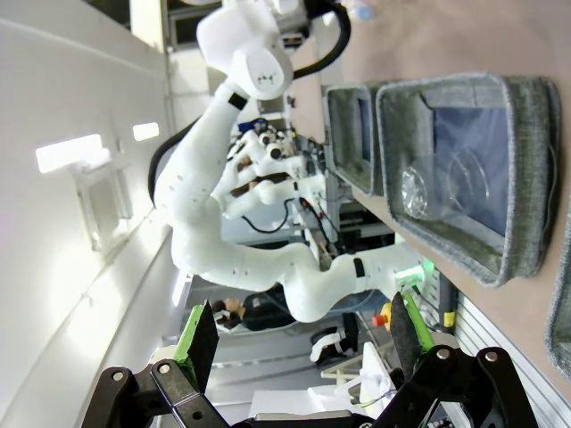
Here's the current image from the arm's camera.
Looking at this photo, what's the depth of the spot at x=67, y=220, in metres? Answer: Roughly 2.086 metres.
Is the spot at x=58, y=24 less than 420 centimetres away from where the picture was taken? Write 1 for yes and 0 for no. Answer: 1
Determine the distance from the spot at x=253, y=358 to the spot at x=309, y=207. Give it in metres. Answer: Roughly 2.282 metres.
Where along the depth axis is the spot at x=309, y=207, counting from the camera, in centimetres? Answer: Roughly 216.0 centimetres.
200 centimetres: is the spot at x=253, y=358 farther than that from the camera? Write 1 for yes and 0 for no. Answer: 1
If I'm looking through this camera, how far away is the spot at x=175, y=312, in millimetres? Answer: Roughly 4044 millimetres.
